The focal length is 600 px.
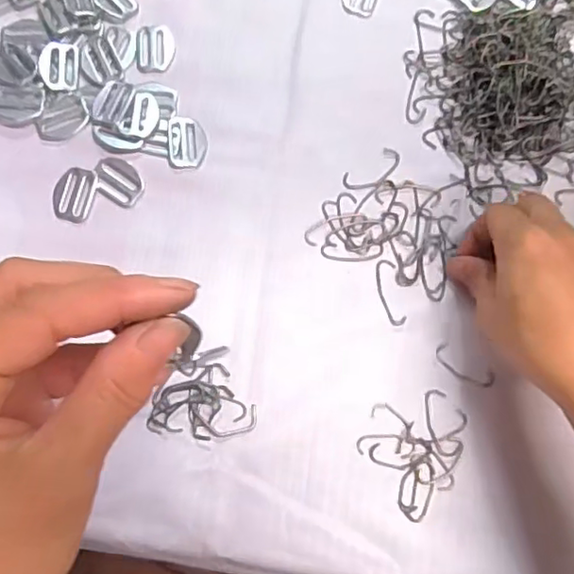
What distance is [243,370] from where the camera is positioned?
343mm

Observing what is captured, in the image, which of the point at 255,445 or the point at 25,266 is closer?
the point at 25,266

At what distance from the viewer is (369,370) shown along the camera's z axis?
1.139ft

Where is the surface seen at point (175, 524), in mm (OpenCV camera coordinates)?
(-60, 128, 322)

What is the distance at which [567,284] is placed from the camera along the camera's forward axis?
28.2 centimetres

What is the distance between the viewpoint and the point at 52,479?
160 mm

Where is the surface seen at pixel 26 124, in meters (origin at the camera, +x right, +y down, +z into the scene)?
(-0.161, -0.101, 0.366)

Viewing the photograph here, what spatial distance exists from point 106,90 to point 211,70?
6.8 centimetres

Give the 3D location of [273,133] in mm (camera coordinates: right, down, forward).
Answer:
(-9, -97, 378)

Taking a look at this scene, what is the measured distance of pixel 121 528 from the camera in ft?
1.051

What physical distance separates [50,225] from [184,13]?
16.5 centimetres

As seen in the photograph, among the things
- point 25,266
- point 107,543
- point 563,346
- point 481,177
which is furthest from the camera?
point 481,177

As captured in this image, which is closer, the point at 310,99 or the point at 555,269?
the point at 555,269

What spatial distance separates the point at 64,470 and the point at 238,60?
30.3cm

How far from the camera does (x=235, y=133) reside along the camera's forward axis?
376 millimetres

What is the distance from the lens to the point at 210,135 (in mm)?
374

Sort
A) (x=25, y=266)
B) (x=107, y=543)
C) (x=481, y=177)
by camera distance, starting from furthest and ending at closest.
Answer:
(x=481, y=177) > (x=107, y=543) > (x=25, y=266)

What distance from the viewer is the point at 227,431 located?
0.332 meters

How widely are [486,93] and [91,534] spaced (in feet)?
1.125

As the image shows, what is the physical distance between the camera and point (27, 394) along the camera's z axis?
19.5 centimetres

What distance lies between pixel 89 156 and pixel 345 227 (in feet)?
0.530

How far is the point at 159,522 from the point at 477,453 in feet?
0.590

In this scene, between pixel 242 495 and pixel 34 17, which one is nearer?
pixel 242 495
